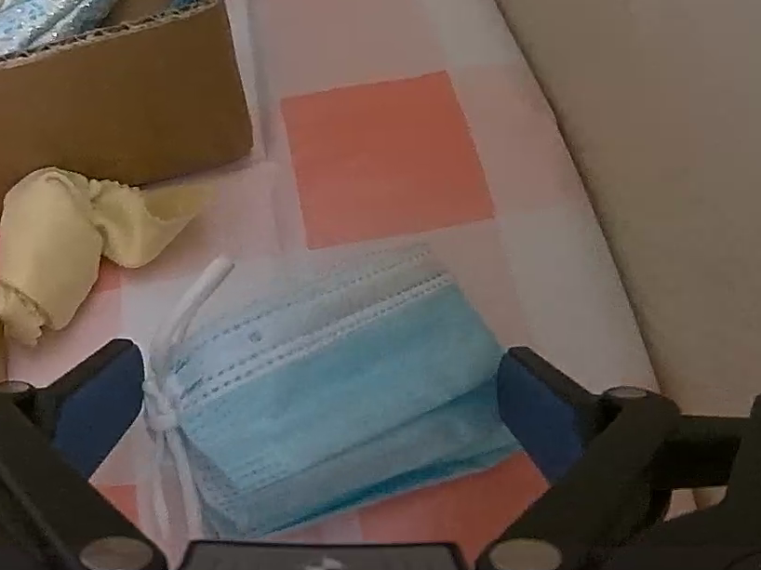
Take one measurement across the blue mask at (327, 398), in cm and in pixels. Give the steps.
Physical size ≈ 4.7 cm
Opposite edges: (293, 287), (361, 505)
Apparent size = sqrt((361 - 293)^2 + (505 - 287)^2) = 228 px
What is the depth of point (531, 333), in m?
0.181
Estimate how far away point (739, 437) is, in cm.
7.3
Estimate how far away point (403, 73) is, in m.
0.231
